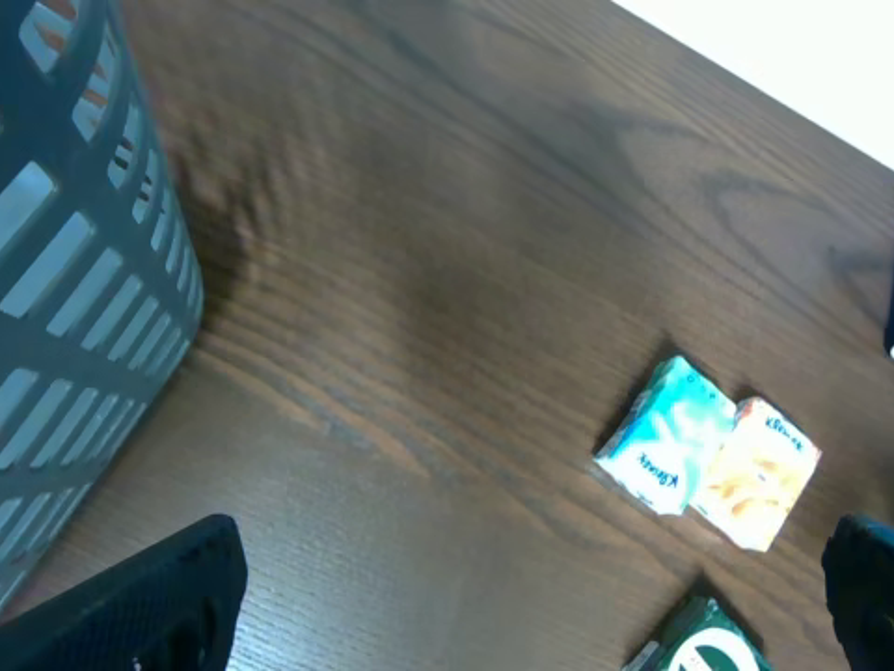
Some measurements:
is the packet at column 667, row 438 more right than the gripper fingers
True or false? true
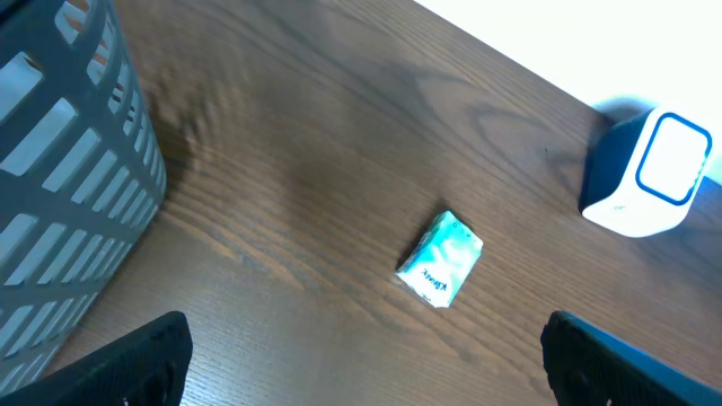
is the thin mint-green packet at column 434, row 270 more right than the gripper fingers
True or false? true
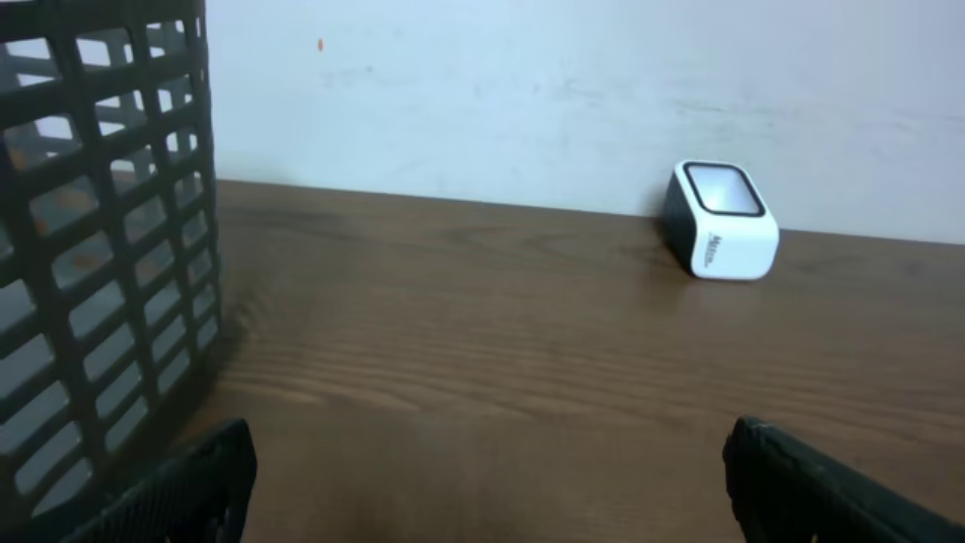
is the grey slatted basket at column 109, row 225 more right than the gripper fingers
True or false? false
